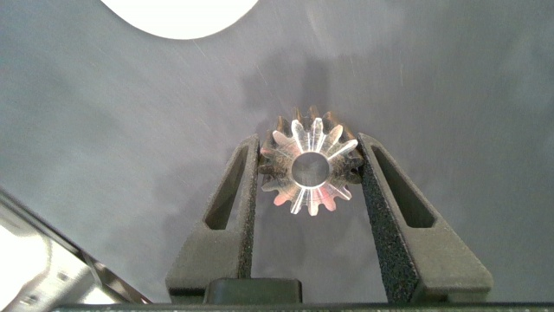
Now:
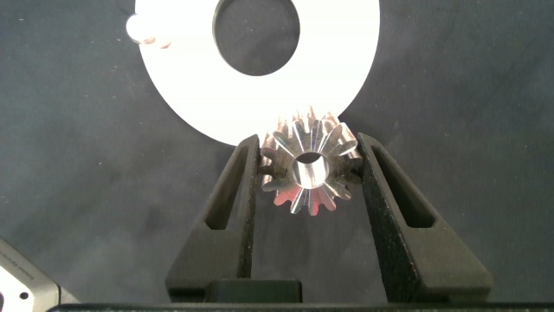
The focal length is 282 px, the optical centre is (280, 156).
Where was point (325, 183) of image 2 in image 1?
moved
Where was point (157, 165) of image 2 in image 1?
[106, 73]
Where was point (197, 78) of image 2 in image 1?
out of view
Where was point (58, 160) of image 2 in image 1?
[14, 81]
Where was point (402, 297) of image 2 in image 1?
on the gripper
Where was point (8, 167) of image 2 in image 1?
out of view
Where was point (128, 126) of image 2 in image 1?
[73, 35]
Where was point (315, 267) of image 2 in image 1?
hidden
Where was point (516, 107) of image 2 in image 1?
out of view
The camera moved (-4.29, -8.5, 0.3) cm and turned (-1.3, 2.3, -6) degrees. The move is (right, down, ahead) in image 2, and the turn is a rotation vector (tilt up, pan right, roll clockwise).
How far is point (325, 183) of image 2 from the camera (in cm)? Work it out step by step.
Match in image 1: it moved, so can't triangulate
Depth: about 11.4 cm
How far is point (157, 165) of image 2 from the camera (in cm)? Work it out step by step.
Match in image 1: (106, 73)
Lens distortion: small
Corrected for the turn = (106, 73) rotated by (1.3, -2.3, 6) degrees = (99, 45)
Disparity in y = 45 - 165 = -120 px
Pixels from centre = 45 - 156 = -111 px
Depth = (focal length * move down - pixels from centre * move ahead) / disparity = (282 * (-8.5) - (-111) * 0.3) / (-120) = (-2397 - (-33.3)) / (-120) = -2363.7 / (-120) = 19.7 cm
